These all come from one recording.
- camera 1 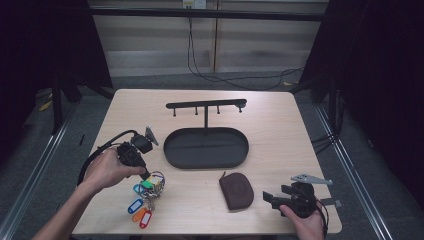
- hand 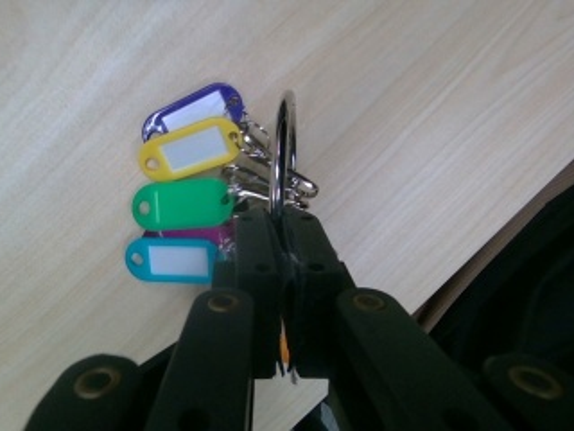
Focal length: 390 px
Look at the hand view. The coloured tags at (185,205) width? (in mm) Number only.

22

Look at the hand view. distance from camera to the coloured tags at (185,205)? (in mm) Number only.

178

